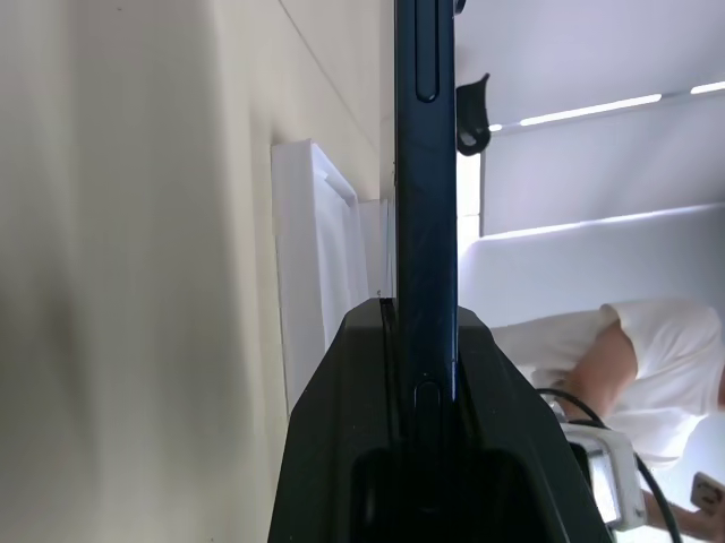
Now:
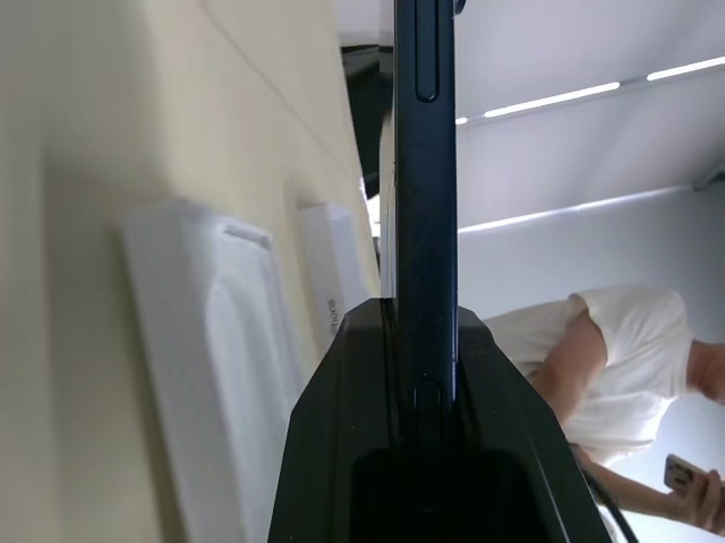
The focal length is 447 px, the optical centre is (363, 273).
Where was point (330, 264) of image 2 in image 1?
[380, 259]
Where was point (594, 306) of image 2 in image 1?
[625, 318]
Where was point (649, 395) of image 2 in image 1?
[679, 411]
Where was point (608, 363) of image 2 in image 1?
[638, 376]
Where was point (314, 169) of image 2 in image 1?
[365, 169]
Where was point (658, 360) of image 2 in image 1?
[690, 376]
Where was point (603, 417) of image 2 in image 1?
[629, 431]
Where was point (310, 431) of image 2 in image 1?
on the gripper
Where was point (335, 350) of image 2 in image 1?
on the gripper
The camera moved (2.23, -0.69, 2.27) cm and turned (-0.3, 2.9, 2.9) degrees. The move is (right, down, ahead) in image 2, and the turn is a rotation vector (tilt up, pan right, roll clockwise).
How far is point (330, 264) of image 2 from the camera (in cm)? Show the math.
Match in image 1: (380, 259)
Lens distortion: small
Corrected for the turn = (380, 259) rotated by (0.3, -2.9, -2.9) degrees = (357, 256)
Parallax in x = 357 - 330 = 27 px
Pixels from centre = 357 - 363 = -6 px
Depth = (focal length * move right - pixels from centre * move ahead) / parallax = (447 * 2.23 - (-6) * 2.27) / 27 = (996.81 - (-13.62)) / 27 = 1010.43 / 27 = 37.4 cm
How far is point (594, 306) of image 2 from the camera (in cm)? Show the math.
Match in image 1: (625, 318)
Lens distortion: small
Corrected for the turn = (625, 318) rotated by (0.3, -2.9, -2.9) degrees = (597, 302)
Parallax in y = 302 - 306 = -4 px, too small to triangulate
Estimated depth ≈ 93.3 cm
